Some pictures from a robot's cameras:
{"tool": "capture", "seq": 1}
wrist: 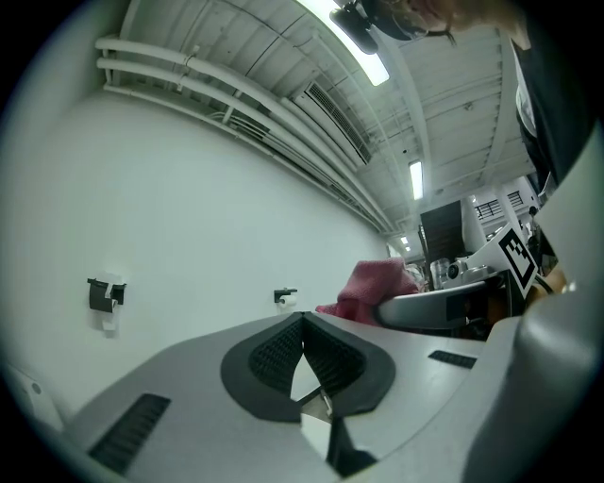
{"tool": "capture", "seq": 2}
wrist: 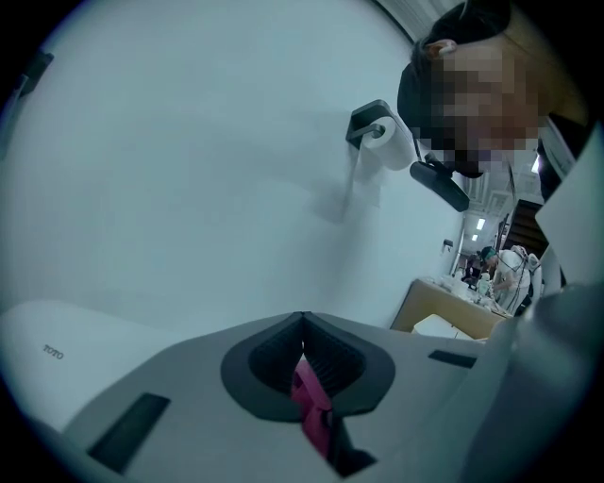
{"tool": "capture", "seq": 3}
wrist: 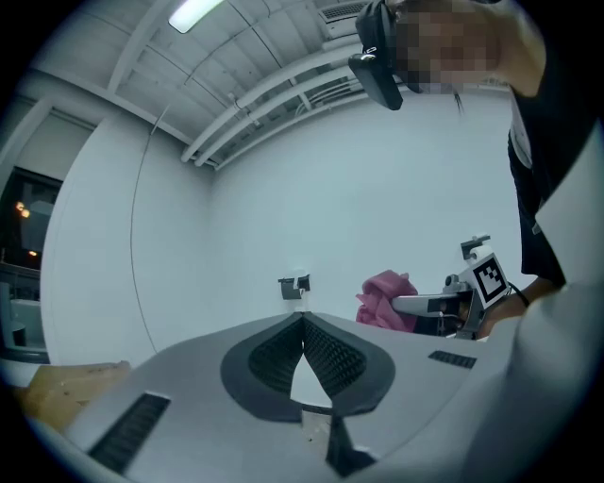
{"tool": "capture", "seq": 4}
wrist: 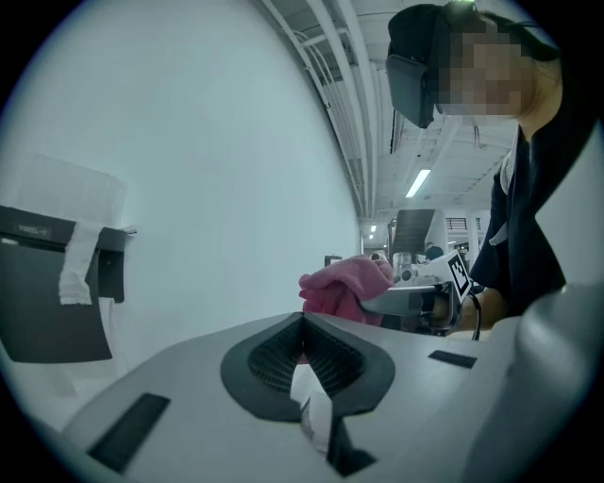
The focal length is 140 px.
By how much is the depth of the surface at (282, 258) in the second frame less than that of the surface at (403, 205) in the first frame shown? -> 2.72 meters.
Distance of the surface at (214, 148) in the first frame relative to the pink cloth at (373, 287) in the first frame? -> 1.49 meters.
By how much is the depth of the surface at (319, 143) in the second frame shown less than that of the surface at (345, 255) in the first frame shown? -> 1.81 meters.
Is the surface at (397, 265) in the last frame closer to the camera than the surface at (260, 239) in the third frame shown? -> No.
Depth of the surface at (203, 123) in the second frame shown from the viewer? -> 0.17 meters.
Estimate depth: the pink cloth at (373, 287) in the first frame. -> 0.11 meters.
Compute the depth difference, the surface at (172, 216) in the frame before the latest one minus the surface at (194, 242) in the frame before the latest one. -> -0.19 meters.
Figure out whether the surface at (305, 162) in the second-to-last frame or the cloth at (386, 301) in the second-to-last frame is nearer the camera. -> The cloth at (386, 301) in the second-to-last frame.
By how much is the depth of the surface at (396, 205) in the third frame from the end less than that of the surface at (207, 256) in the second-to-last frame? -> 0.97 meters.
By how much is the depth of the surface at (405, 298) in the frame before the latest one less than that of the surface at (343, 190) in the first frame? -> 2.05 meters.
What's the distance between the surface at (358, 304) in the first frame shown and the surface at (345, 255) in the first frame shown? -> 2.07 meters.
